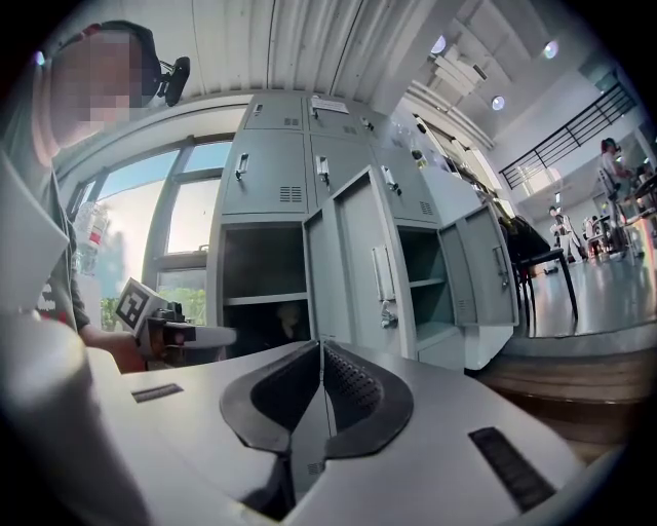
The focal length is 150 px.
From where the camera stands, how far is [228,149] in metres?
1.293

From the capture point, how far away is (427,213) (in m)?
0.609

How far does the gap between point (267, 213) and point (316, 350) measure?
431mm

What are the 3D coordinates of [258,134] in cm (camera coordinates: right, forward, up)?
(-28.7, 51.1, 53.8)

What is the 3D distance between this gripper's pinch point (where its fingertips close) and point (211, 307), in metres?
0.379

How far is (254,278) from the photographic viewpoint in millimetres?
478

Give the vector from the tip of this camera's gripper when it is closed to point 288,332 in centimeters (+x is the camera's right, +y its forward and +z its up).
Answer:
(-13.4, 43.9, -21.0)

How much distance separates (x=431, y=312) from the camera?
679 millimetres

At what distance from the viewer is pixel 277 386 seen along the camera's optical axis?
64 mm

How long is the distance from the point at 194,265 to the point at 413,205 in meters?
1.446

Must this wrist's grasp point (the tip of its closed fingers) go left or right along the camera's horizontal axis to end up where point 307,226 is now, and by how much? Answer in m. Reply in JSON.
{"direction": "left", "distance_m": 0.050}

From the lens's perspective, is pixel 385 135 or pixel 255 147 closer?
pixel 255 147

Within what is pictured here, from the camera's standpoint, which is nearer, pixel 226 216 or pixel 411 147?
pixel 226 216

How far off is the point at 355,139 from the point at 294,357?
0.866m

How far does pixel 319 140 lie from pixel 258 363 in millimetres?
767

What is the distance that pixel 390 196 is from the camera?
574 mm

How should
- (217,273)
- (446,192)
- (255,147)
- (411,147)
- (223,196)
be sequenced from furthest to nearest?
(411,147) → (446,192) → (255,147) → (223,196) → (217,273)

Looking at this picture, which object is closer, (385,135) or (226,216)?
(226,216)

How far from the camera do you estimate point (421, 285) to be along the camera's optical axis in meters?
0.565

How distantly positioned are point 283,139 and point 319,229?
465 millimetres

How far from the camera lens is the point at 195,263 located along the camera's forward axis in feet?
3.179

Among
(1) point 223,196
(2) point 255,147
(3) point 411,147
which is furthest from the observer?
(3) point 411,147

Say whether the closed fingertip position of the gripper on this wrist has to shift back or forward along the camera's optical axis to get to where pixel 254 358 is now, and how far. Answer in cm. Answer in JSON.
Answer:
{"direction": "back", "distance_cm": 3.2}

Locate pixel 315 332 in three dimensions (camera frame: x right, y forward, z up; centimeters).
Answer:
(-2.9, 38.5, -18.3)

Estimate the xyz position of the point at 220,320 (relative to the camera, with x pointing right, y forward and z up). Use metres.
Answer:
(-0.282, 0.351, -0.153)

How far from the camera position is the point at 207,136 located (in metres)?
1.249

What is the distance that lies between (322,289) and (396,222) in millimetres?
382
